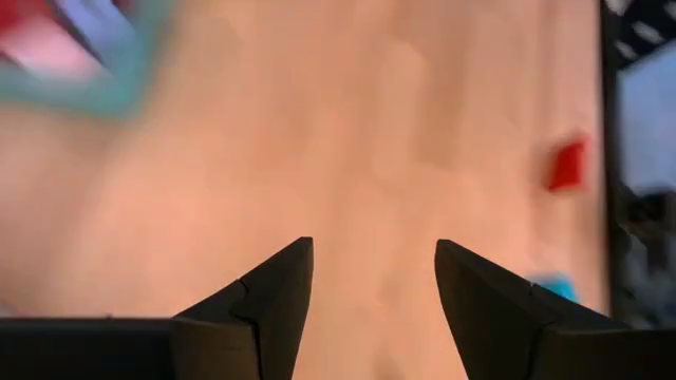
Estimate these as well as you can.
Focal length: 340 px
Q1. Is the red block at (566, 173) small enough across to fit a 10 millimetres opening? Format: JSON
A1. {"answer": false}

